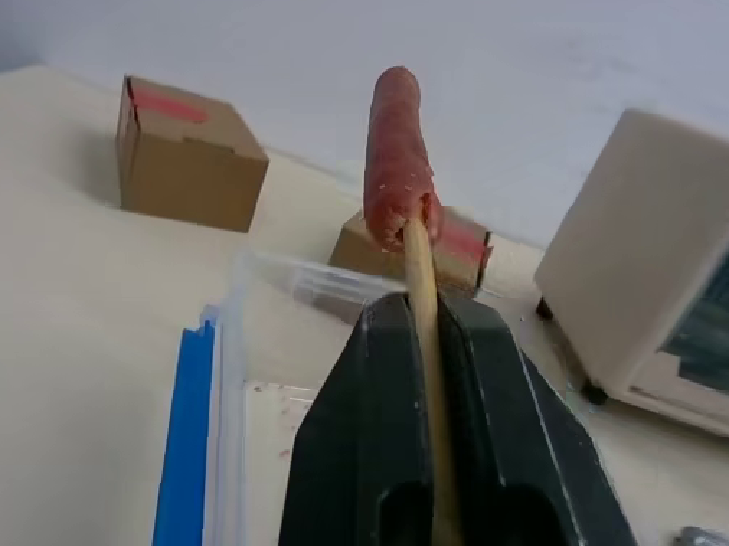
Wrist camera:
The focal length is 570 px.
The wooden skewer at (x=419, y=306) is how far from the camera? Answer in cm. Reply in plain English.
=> The camera sees the wooden skewer at (x=419, y=306) at a depth of 8.8 cm.
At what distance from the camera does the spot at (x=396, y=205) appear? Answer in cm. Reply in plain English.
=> Along the camera's viewing axis, the spot at (x=396, y=205) is 11.2 cm out.
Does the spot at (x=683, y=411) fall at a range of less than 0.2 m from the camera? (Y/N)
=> N
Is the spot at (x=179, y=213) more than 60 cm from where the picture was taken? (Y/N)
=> N
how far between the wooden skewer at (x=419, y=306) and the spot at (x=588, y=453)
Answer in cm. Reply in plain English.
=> Between the wooden skewer at (x=419, y=306) and the spot at (x=588, y=453), the distance is 3.4 cm.
